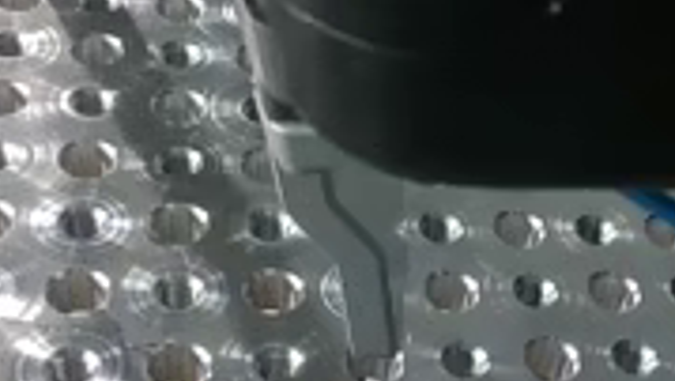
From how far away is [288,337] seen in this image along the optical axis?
176 millimetres

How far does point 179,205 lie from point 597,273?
7.1 cm

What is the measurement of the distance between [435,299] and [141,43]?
7.6 centimetres

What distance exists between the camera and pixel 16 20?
0.729 ft

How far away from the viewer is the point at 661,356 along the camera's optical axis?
0.180 meters

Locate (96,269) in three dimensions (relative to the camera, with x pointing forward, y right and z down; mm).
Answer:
(183, -36, 12)

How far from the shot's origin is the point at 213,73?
21.8 centimetres

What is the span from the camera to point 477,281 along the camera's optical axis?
0.188m

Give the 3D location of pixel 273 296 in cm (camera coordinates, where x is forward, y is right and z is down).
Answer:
(18.6, -1.0, 1.7)

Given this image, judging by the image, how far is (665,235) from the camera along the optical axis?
202 millimetres

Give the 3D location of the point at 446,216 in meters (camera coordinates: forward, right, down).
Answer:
(0.198, 0.019, 0.004)

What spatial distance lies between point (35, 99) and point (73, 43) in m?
0.016

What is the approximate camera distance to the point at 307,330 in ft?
0.584

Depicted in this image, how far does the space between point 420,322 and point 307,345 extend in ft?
0.060

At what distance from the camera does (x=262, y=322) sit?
178mm

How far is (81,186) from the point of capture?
0.195 metres
